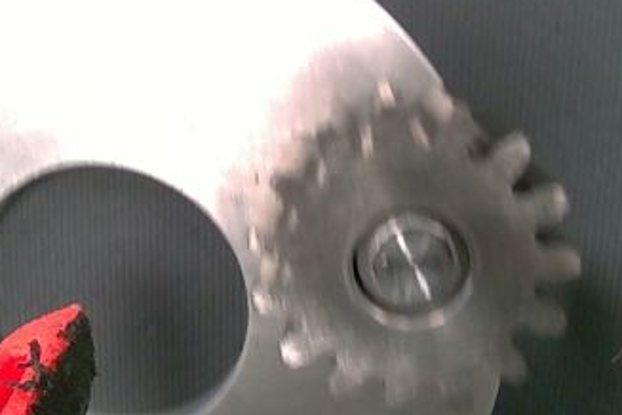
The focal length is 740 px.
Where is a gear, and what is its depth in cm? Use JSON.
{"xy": [402, 256], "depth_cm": 9.5}
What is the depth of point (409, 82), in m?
0.11
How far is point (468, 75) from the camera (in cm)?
11.9
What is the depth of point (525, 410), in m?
0.13
